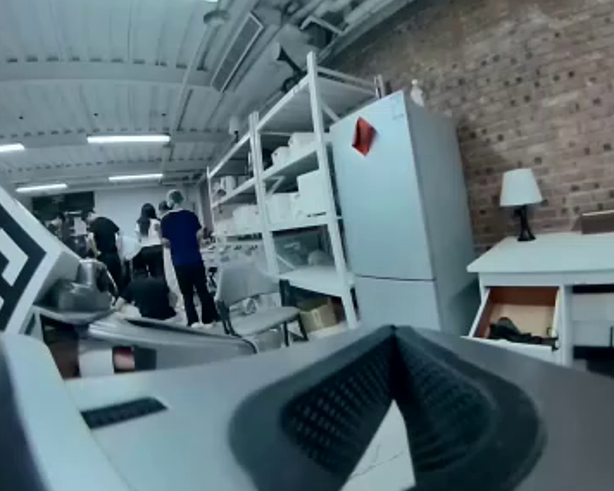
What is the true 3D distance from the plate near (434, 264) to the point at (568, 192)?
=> no plate visible
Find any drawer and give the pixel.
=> (518, 314)
